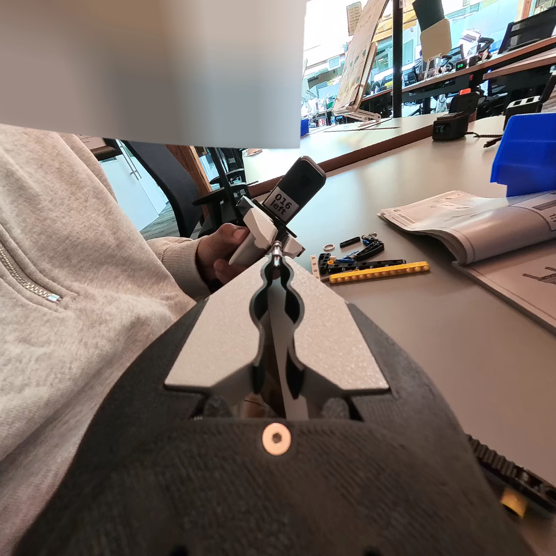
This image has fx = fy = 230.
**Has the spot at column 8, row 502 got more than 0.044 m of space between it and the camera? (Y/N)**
Y.

